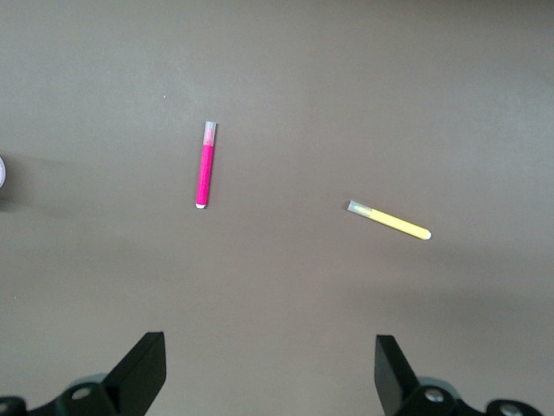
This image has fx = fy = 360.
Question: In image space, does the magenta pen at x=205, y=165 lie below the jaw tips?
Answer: no

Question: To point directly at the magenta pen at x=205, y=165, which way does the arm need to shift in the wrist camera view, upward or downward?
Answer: up

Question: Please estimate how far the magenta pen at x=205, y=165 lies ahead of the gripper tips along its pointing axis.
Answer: around 39.9 centimeters

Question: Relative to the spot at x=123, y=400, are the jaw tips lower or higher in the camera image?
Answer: higher

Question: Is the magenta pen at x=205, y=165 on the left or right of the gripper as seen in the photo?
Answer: left

